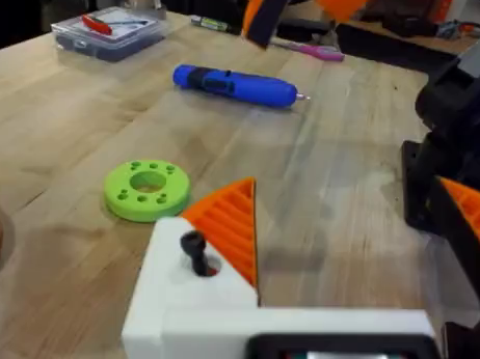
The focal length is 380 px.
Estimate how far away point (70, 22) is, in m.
0.705
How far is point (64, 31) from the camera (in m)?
0.683
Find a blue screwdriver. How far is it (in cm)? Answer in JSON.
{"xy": [259, 89], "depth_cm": 60.6}
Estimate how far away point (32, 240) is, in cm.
34.4
